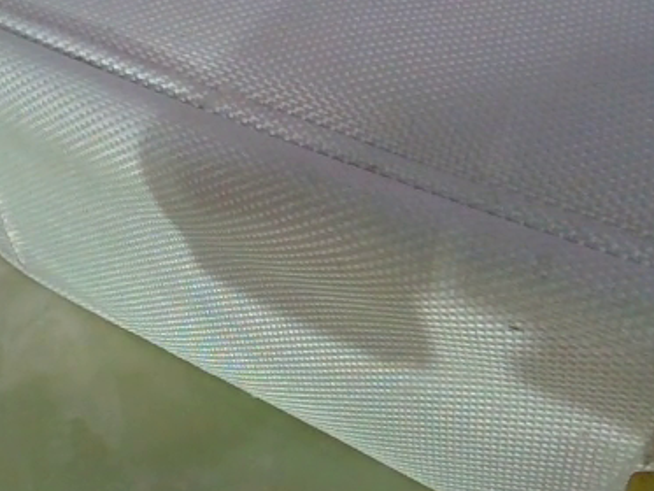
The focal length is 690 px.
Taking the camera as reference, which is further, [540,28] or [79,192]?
[79,192]

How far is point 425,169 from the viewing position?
0.101 m

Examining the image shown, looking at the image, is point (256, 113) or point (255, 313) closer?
point (256, 113)

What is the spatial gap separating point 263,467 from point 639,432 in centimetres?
8.9

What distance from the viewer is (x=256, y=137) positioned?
10.8 cm

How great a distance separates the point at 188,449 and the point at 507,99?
0.369 ft

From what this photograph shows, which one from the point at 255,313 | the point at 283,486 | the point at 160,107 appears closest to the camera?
the point at 160,107

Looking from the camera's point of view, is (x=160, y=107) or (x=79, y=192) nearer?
(x=160, y=107)

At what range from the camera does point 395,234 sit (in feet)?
0.339

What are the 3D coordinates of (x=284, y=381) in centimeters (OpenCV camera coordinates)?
(-1.0, 3.1, 15.6)

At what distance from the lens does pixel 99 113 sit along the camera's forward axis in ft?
0.395

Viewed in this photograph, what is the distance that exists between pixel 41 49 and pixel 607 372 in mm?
111

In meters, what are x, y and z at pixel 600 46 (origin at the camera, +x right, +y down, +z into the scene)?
(0.044, -0.032, 0.114)

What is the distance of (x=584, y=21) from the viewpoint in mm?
118

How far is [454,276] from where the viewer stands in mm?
103

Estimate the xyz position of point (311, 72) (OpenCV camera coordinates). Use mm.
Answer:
(-3, -28, 113)

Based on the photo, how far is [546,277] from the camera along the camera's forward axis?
9.5 centimetres

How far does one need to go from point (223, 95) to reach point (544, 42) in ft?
0.175

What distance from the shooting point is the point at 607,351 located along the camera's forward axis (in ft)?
0.320

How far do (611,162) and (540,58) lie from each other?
2.3cm

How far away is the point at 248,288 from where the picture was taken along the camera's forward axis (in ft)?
0.444

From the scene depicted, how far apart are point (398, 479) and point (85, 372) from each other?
0.087 m

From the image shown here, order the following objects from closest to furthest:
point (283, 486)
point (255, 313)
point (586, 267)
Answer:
point (586, 267), point (255, 313), point (283, 486)
